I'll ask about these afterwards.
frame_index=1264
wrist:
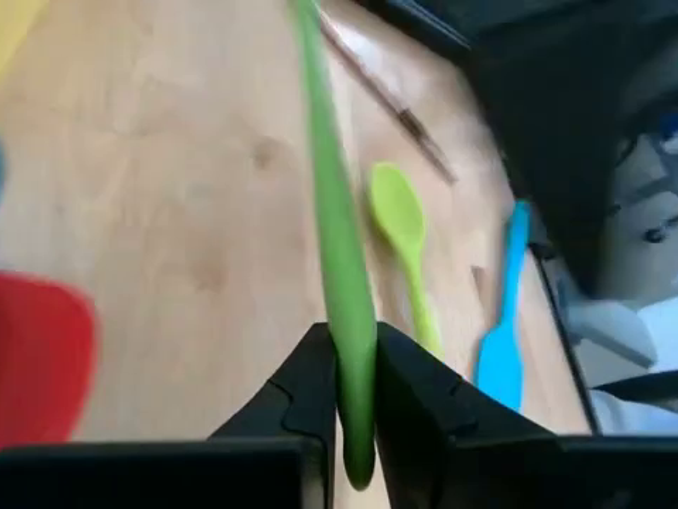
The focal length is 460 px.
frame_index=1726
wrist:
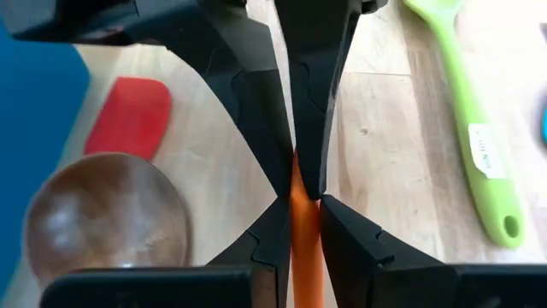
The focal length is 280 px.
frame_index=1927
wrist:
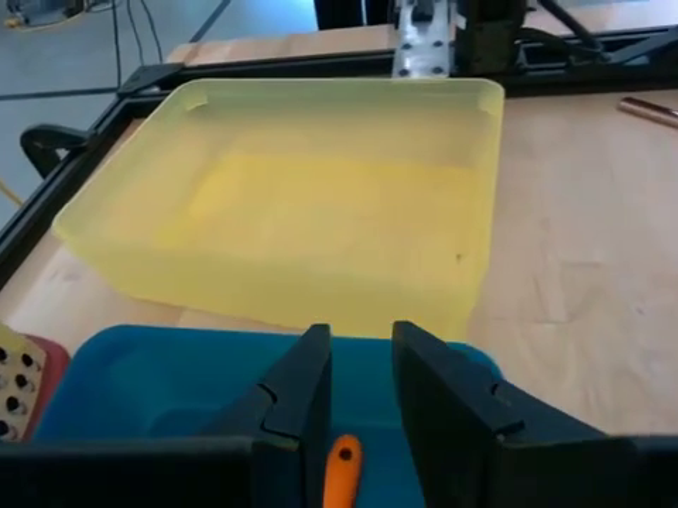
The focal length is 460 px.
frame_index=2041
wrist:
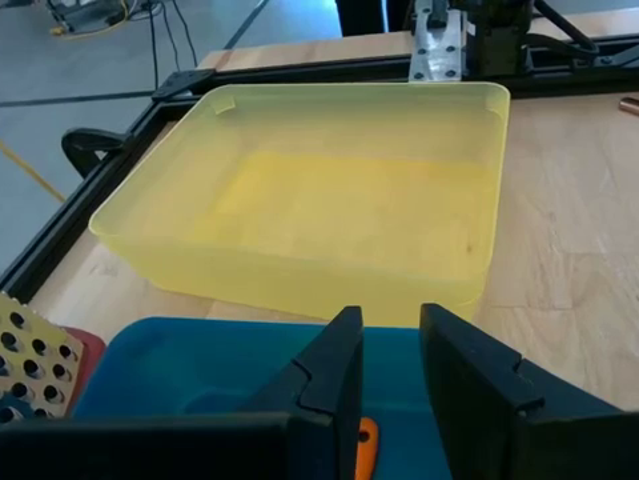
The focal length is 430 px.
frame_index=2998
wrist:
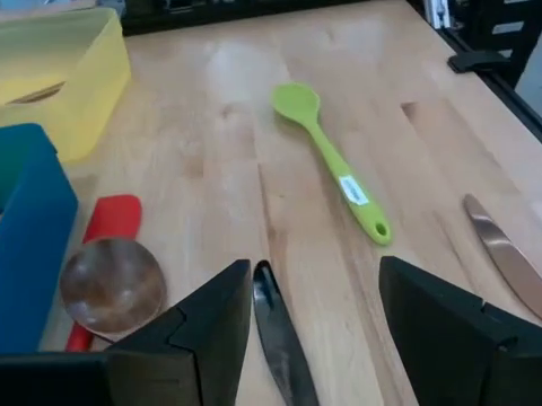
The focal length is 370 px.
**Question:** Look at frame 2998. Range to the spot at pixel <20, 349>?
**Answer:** 8.1 in.

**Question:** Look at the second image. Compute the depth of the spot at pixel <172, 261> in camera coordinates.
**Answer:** 4.2 in.

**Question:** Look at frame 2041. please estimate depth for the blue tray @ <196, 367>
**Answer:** 9.4 in.

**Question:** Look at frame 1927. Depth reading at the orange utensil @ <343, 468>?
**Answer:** 8.3 in.

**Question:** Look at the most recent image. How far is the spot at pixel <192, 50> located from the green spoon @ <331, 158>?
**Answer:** 11.0 in.

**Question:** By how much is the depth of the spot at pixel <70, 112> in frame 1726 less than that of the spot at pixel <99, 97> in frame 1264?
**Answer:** 2.3 in.

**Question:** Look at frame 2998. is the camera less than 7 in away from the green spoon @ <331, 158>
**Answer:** No.

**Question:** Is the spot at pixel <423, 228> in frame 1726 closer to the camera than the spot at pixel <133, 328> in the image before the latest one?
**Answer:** Yes.

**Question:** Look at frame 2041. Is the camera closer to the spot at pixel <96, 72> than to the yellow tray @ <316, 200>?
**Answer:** No.

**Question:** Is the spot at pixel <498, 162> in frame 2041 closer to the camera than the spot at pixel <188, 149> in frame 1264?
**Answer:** No.

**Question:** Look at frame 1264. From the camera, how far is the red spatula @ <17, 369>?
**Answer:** 5.3 in.

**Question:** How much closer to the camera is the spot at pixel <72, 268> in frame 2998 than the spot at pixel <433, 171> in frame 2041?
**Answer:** 5.2 in.

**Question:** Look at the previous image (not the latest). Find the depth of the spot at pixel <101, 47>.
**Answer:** 125.2 in.

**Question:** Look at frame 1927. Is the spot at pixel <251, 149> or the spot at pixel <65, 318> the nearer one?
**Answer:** The spot at pixel <65, 318>.

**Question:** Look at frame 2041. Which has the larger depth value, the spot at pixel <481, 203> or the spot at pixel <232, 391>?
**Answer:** The spot at pixel <481, 203>.

